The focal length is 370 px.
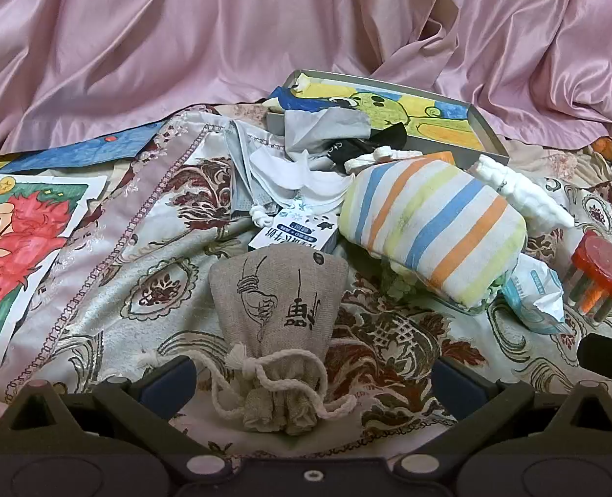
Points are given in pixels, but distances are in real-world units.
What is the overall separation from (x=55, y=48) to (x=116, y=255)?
44.0 centimetres

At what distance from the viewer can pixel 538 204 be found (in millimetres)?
300

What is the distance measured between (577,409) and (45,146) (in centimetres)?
60.2

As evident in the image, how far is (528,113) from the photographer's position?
637 millimetres

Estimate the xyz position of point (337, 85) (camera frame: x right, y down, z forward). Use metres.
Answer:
(0.059, -0.316, 0.663)

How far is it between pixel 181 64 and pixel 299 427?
23.85 inches

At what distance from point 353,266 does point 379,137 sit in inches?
8.27

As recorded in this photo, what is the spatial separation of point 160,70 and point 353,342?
0.538 meters

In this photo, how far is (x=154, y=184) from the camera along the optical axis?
36.1 centimetres

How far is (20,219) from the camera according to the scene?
0.312 metres

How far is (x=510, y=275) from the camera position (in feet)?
0.912

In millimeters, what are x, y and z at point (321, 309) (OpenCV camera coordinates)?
(10, 39, 234)

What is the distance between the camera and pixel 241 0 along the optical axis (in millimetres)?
555

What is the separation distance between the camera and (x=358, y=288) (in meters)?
0.298

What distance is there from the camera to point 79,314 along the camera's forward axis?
0.234 metres

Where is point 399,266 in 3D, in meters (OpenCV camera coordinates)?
(0.066, 0.012, 0.255)

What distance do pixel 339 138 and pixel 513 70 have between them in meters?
0.538

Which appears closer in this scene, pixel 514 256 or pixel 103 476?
pixel 103 476

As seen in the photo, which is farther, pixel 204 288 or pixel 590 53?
pixel 590 53

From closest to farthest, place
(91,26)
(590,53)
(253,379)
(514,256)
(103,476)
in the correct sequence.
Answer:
1. (103,476)
2. (253,379)
3. (514,256)
4. (91,26)
5. (590,53)

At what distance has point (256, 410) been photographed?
0.604 ft

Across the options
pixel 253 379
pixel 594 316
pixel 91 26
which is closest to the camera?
pixel 253 379

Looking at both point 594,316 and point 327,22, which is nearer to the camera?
point 594,316
